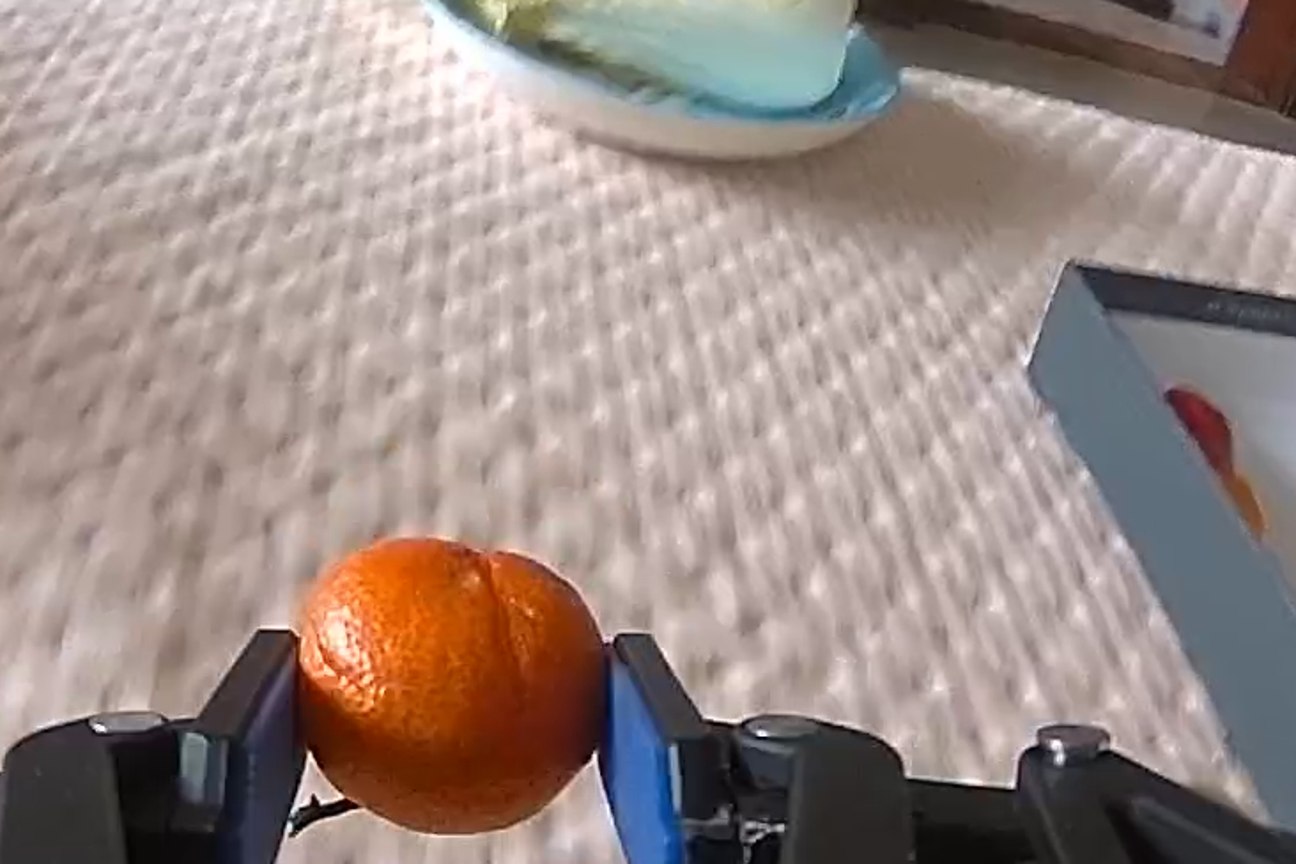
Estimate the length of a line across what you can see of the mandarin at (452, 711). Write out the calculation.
True size ≈ 3.2 cm
Edges: (452, 540), (452, 834)
Apparent size = 834 - 540 = 294 px
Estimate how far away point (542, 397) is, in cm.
35.3
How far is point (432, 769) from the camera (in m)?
0.130
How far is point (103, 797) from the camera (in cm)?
8.8
